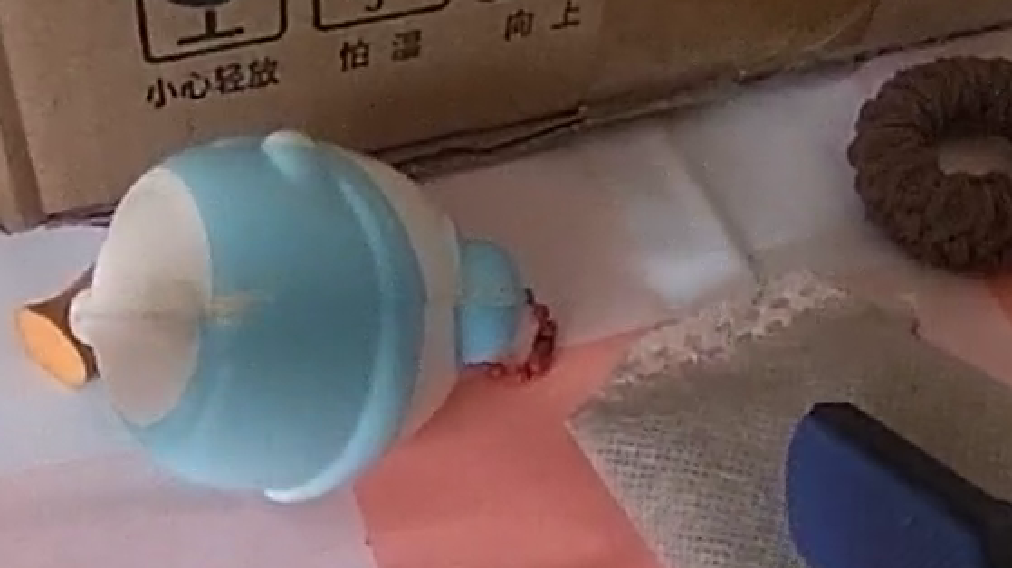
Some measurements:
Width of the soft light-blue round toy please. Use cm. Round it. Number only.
5

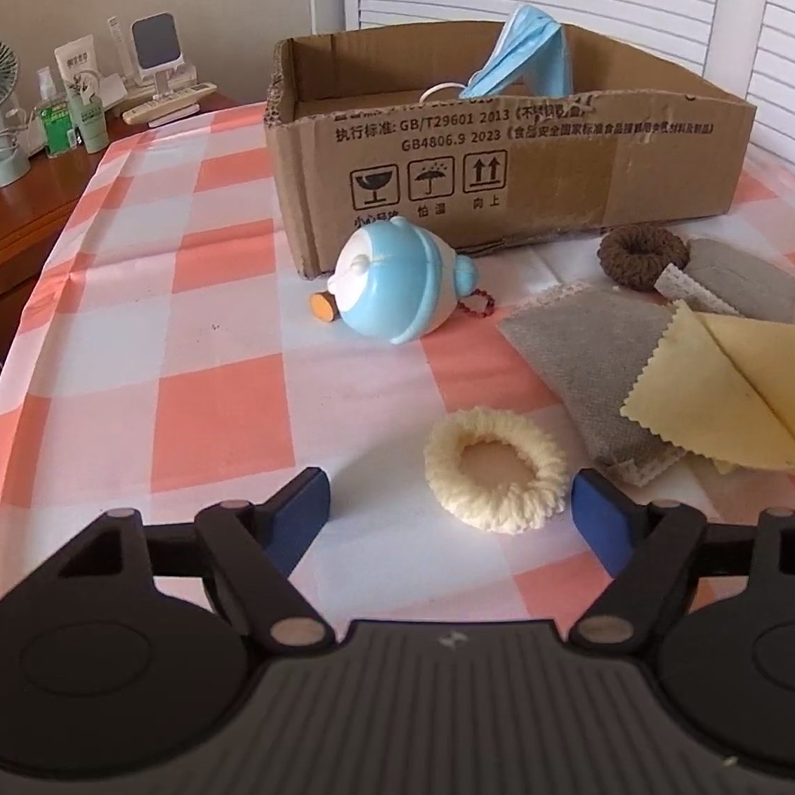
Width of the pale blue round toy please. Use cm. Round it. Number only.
5

